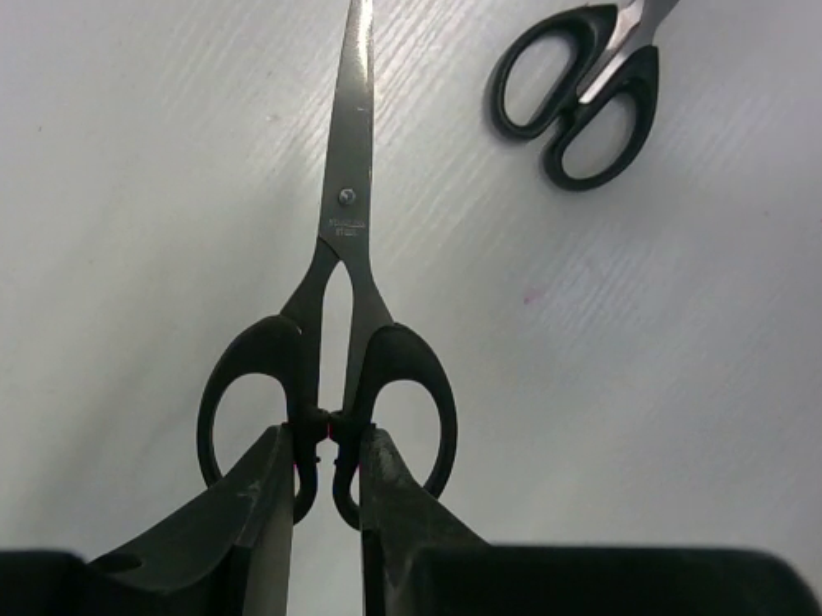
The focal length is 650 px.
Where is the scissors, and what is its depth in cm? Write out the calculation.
Pixel: (611, 42)
Edge pixels: (516, 39), (657, 86)
Size in pixels = √((657 − 516)² + (86 − 39)²) = 149 px
Actual size ≈ 5.8 cm
Distance = focal length × actual size / size in pixels = 650 × 5.8 / 149 = 25.3 cm
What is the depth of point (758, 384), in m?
0.285
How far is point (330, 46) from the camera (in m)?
0.234
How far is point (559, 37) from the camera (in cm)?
24.0
